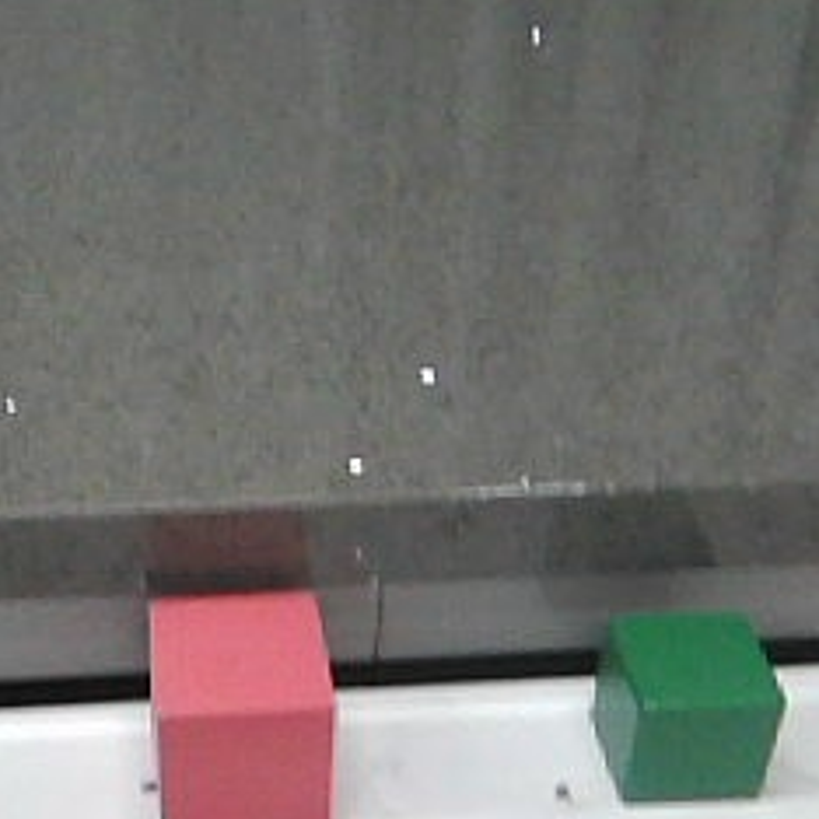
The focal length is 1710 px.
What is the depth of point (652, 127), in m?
0.824
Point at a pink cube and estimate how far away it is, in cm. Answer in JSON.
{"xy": [243, 670], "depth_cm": 57.0}
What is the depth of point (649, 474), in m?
0.594
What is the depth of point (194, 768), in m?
0.568
